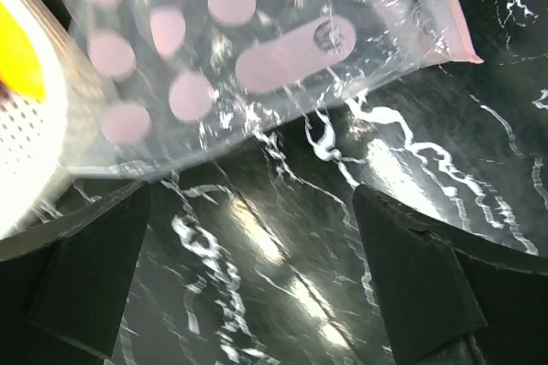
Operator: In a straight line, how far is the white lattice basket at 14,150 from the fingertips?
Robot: 266 millimetres
